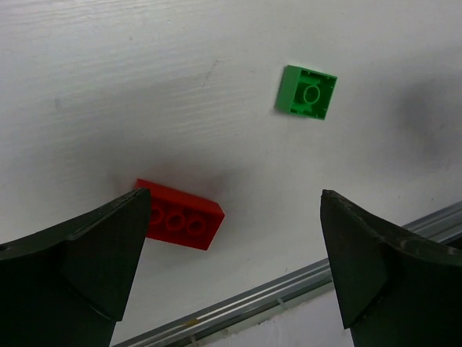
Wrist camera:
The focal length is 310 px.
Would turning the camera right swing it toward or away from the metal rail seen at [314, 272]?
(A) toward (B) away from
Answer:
(A)
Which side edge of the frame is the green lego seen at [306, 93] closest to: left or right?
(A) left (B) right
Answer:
(B)
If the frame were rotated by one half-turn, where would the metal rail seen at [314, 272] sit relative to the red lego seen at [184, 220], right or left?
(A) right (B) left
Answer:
(B)
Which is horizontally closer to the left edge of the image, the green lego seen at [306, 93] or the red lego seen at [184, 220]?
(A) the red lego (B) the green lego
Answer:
(A)
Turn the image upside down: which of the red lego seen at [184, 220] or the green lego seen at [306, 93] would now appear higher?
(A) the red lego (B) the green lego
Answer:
(A)
